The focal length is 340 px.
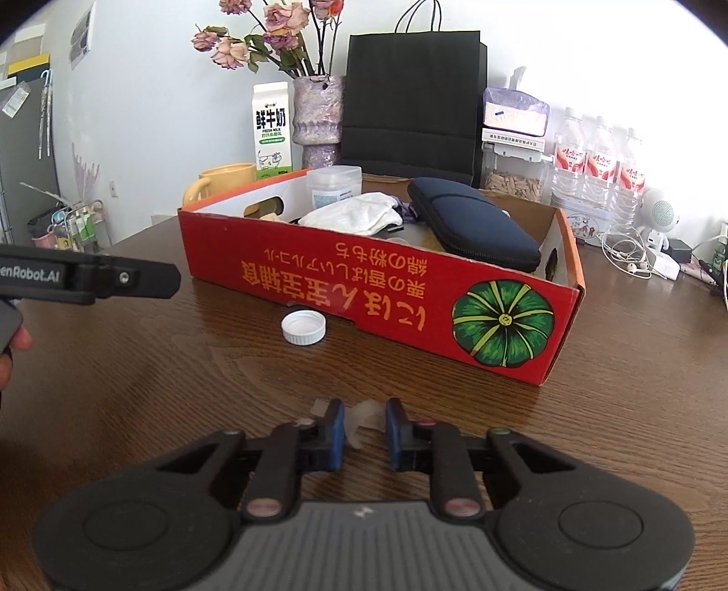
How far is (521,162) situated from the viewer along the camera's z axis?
0.453 metres

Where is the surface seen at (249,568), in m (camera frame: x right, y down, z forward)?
(-0.017, 0.035, 0.039)

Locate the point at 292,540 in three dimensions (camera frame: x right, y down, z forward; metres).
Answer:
(-0.012, 0.034, 0.046)

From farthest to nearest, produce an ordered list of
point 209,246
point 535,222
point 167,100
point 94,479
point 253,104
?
point 167,100 → point 253,104 → point 535,222 → point 209,246 → point 94,479

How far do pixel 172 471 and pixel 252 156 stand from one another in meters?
0.934

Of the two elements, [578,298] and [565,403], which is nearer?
[578,298]

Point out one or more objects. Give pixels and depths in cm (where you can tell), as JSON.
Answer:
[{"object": "brown table", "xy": [614, 387], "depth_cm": 19.1}, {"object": "clear plastic tub", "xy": [332, 187]}, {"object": "white bottle cap", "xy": [304, 328], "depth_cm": 22.9}, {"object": "white cloth", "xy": [355, 214], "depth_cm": 25.1}, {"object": "pale translucent scrap", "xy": [364, 421], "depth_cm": 15.6}, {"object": "dark zip case", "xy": [473, 223], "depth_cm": 20.2}]

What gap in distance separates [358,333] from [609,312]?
25.4 centimetres

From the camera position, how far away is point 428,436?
0.095 m

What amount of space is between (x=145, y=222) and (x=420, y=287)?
1466 mm

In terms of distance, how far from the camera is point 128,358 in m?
0.207

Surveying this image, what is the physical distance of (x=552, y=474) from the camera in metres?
0.060

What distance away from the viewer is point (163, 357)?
210mm

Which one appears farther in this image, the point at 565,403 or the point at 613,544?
the point at 565,403

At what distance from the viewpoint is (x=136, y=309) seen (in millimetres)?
261

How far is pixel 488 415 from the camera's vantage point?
177 millimetres

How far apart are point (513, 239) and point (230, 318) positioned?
8.41 inches

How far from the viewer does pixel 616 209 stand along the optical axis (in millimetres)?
460
